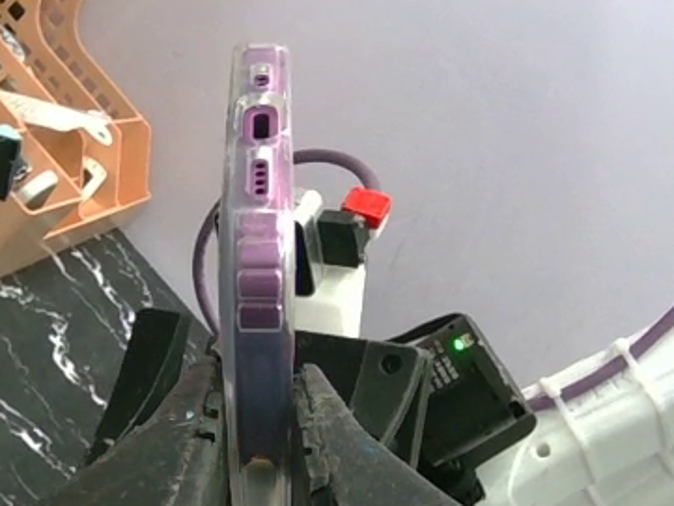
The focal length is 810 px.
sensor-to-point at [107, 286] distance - 69.3 cm.
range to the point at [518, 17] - 75.8 cm.
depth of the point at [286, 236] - 12.1 cm.
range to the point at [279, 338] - 11.9 cm.
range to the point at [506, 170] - 78.5 cm.
